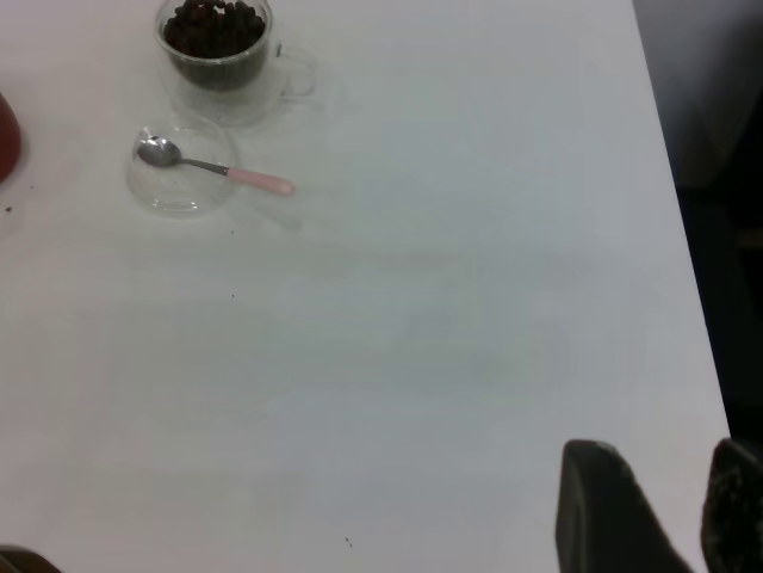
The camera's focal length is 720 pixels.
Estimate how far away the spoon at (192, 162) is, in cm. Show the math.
Physical size ≈ 12.3 cm
Opposite edges: (139, 145), (288, 195)
Apparent size = sqrt((288 - 139)^2 + (195 - 145)^2) = 157 px
Distance = focal length * physical size / apparent size = 720 * 12.3 / 157 = 56.4 cm
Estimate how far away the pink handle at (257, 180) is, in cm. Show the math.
Physical size ≈ 5.4 cm
Opposite edges: (227, 173), (295, 190)
Apparent size = sqrt((295 - 227)^2 + (190 - 173)^2) = 70 px
Distance = focal length * physical size / apparent size = 720 * 5.4 / 70 = 55.5 cm
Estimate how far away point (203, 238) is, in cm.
53.3
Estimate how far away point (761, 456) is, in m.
0.114
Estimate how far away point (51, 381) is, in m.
0.477
